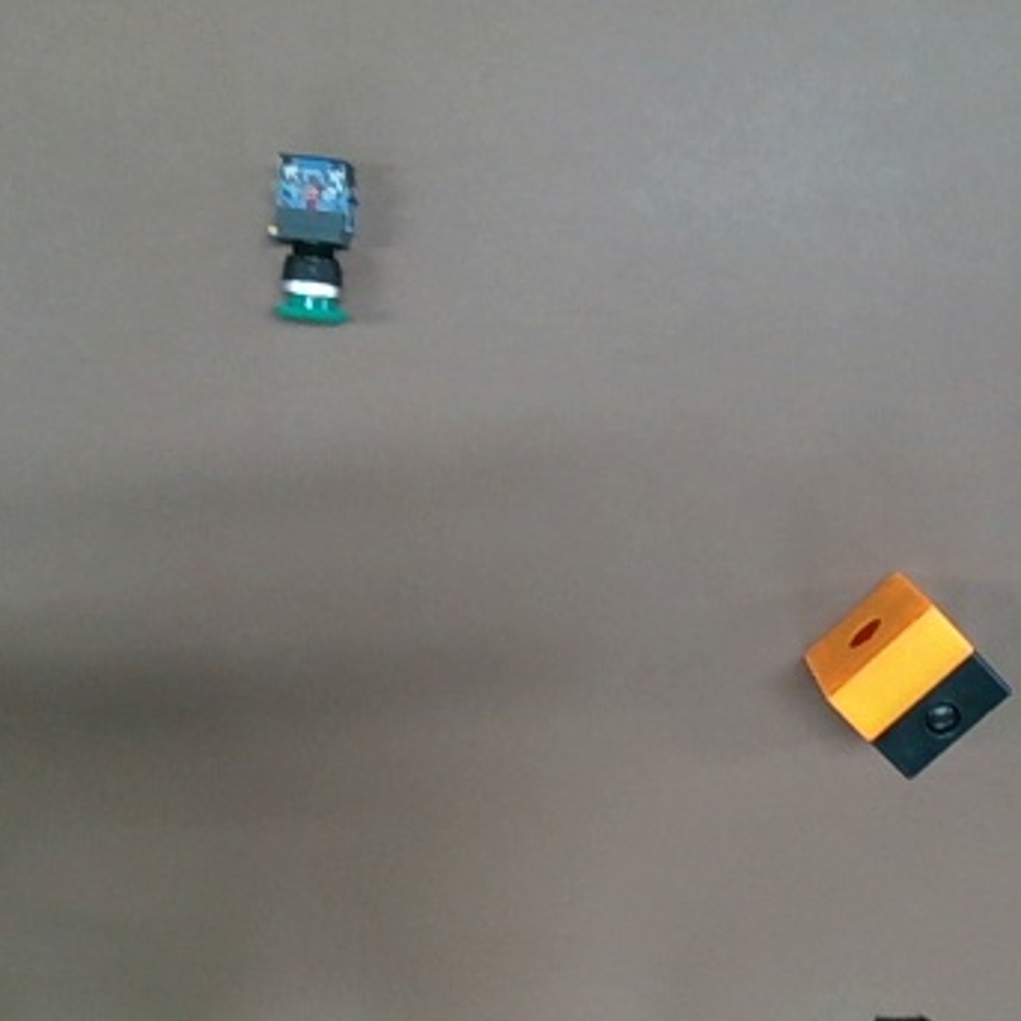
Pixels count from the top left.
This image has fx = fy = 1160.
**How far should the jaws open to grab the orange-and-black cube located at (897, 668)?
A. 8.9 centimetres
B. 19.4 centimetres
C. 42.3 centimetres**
A

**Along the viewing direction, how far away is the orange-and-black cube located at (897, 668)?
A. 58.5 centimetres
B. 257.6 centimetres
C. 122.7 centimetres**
A

